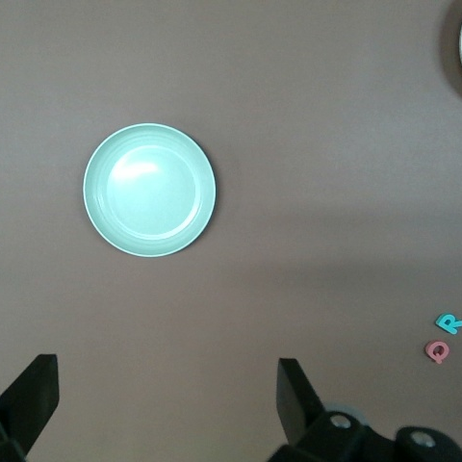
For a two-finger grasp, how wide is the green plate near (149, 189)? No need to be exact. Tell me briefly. The width of the green plate near (149, 189) is 20 cm.
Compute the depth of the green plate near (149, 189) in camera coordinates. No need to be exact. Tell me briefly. The z-distance from the camera to the green plate near (149, 189) is 58 cm.
